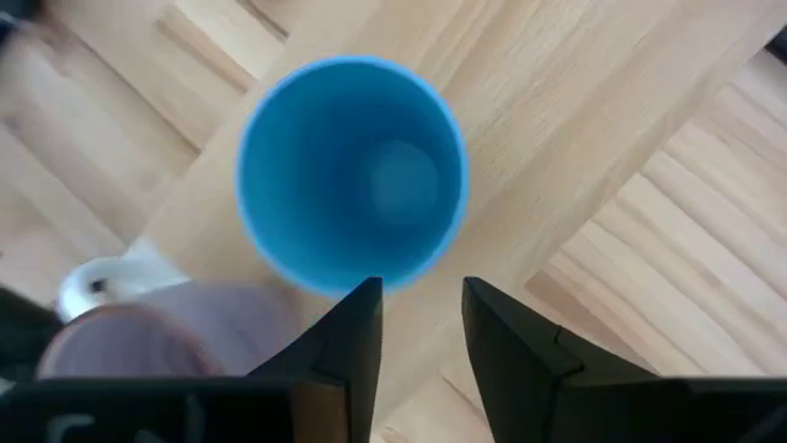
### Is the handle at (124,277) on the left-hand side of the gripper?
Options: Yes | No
Yes

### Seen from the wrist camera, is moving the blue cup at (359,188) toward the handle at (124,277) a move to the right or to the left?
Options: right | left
left

